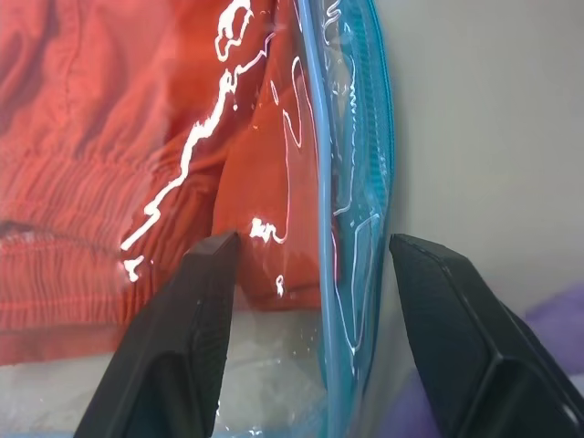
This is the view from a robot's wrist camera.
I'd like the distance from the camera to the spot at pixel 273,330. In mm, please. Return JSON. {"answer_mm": 113}
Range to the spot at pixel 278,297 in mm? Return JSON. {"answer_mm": 102}
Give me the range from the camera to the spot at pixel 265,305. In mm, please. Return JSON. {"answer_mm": 104}
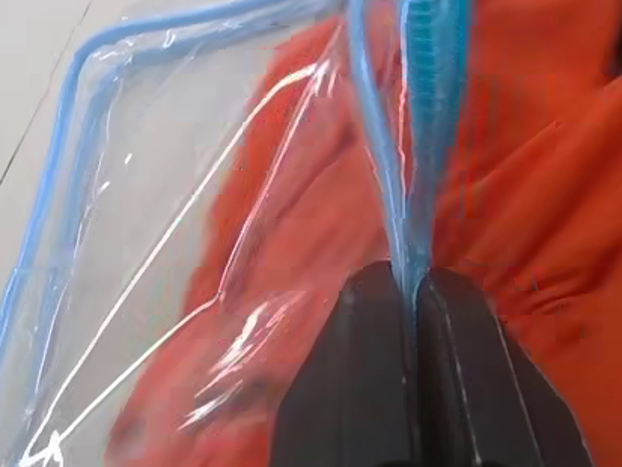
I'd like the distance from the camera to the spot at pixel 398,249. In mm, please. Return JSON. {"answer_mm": 90}
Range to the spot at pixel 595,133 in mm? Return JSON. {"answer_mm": 114}
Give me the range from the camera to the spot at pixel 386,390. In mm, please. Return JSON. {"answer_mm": 62}
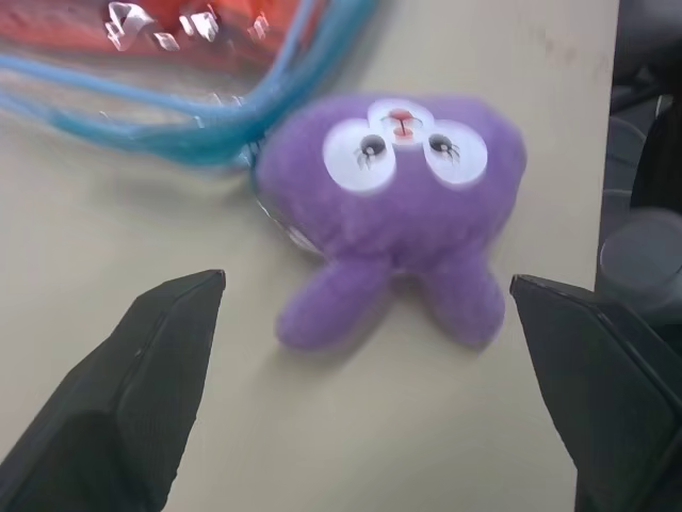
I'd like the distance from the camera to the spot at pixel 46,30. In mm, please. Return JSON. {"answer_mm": 200}
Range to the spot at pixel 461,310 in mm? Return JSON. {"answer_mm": 163}
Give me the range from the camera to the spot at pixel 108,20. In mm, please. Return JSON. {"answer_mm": 195}
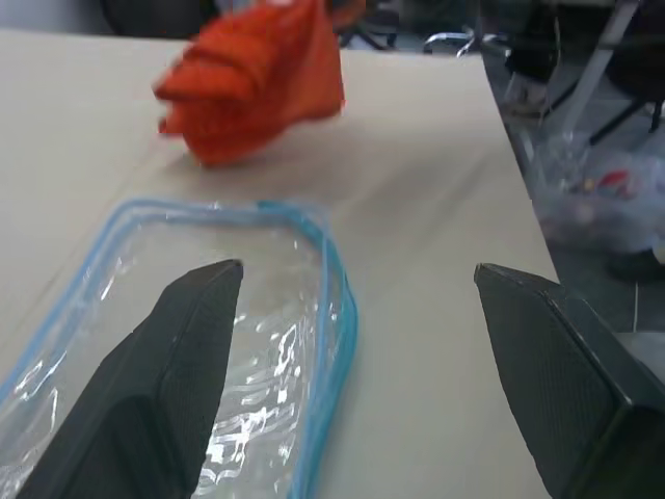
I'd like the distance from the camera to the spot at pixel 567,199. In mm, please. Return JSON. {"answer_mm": 1081}
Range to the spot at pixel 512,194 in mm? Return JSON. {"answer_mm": 427}
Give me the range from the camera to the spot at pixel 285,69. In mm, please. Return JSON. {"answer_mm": 395}
